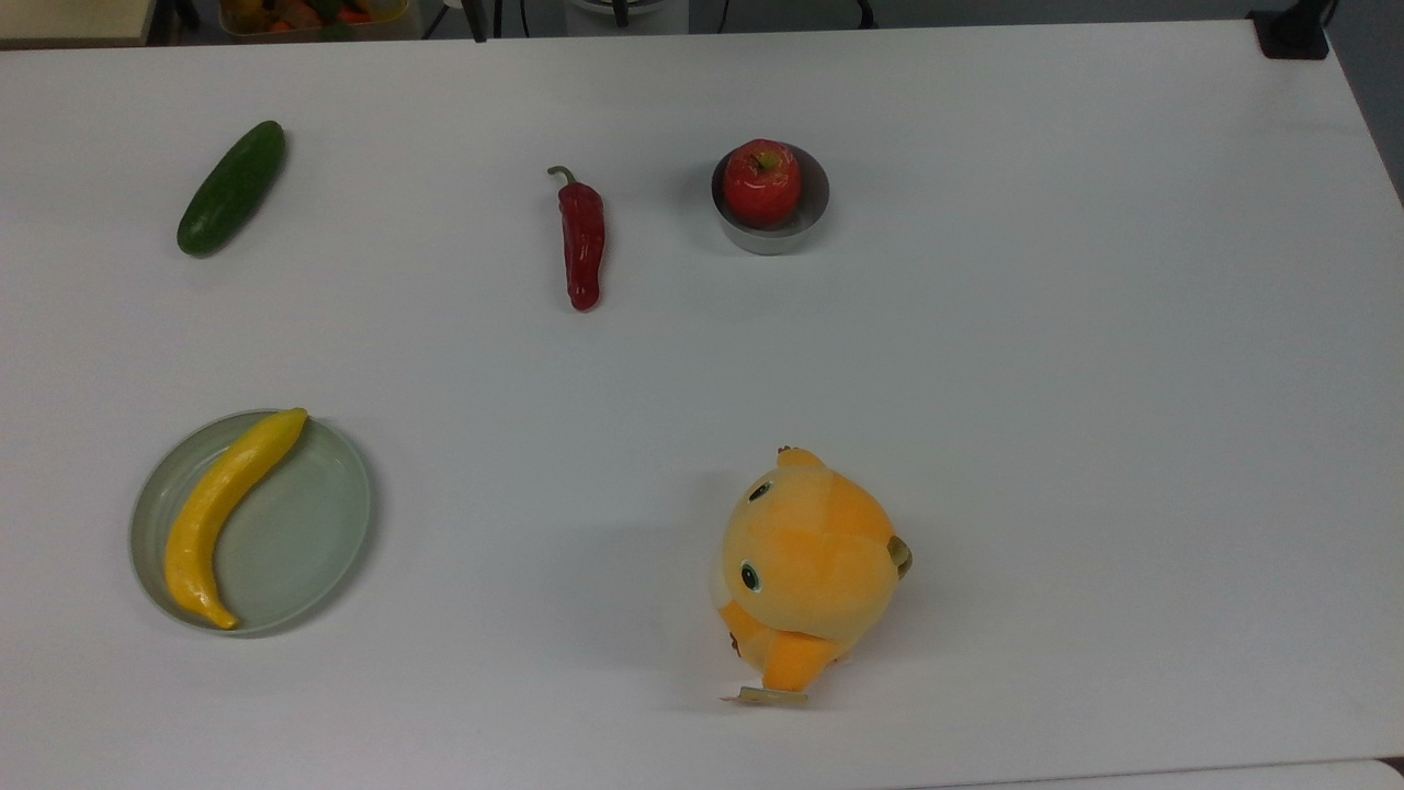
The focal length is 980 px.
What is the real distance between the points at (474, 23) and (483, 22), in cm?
1.8
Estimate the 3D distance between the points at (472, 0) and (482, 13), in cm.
2.1
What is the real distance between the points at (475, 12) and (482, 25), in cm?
1.4
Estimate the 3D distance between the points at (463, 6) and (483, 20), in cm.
2.8
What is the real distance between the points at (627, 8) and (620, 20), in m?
0.009
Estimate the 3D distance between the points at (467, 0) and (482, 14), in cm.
2.7
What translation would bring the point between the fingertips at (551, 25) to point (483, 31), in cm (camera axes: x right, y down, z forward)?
-4.4, 0.4, -0.1
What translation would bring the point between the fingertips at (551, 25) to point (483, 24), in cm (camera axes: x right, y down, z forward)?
-4.4, -0.1, 0.0
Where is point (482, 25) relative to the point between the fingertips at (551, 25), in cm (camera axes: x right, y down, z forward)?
-4.4, 0.2, -0.4
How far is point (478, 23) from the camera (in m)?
0.62
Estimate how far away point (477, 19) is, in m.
0.62
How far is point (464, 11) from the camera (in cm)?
61.9
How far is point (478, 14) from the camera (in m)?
0.63
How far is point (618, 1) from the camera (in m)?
0.61
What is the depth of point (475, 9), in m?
0.62
